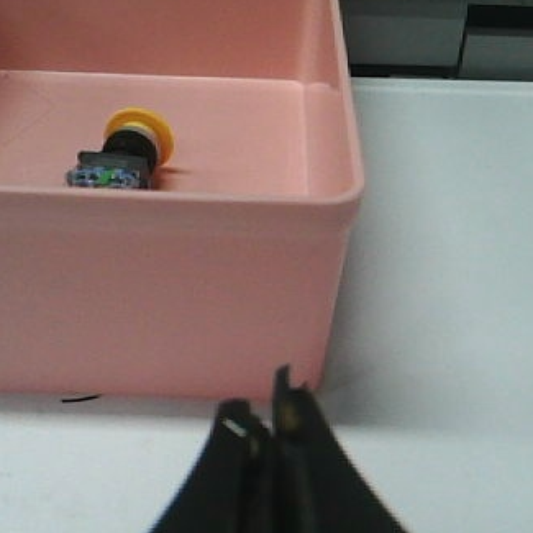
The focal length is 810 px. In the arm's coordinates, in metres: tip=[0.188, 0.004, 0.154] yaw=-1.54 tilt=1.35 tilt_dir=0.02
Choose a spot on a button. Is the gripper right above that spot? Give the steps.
Button: pixel (122, 154)
Spot straight below the gripper: below the image
Offset right in the image ≈ -0.069 m
Offset up in the image ≈ 0.280 m
Image right, in the arm's axes = (cos(yaw), sin(yaw)) = (cos(-1.54), sin(-1.54)) = (0.031, -1.000)
Image up, in the arm's axes = (-sin(yaw), cos(yaw)) = (1.000, 0.031)
Move = offset right × image right + offset up × image up = -0.069 × (0.031, -1.000) + 0.280 × (1.000, 0.031) = (0.278, 0.078) m
Target = tip + move = (0.188, 0.004) + (0.278, 0.078) = (0.466, 0.082) m
Distance to move = √(0.278² + 0.078²) = 0.289 m
Lined up (within 0.02 m)? 0.289 ≥ 0.02, so no
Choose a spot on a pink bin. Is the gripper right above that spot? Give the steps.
Pink bin: pixel (45, 282)
Spot straight below the gripper: below the image
Offset right in the image ≈ -0.075 m
Offset up in the image ≈ 0.143 m
Image right, in the arm's axes = (cos(yaw), sin(yaw)) = (cos(-1.54), sin(-1.54)) = (0.031, -1.000)
Image up, in the arm's axes = (-sin(yaw), cos(yaw)) = (1.000, 0.031)
Move = offset right × image right + offset up × image up = -0.075 × (0.031, -1.000) + 0.143 × (1.000, 0.031) = (0.141, 0.079) m
Target = tip + move = (0.188, 0.004) + (0.141, 0.079) = (0.329, 0.083) m
Distance to move = √(0.141² + 0.079²) = 0.162 m
Lined up (within 0.02 m)? 0.162 ≥ 0.02, so no
